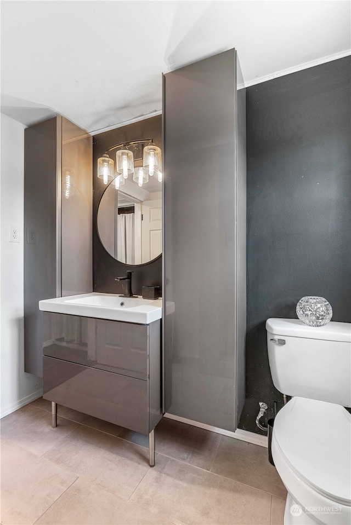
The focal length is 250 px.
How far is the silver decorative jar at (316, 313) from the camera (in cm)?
127.3
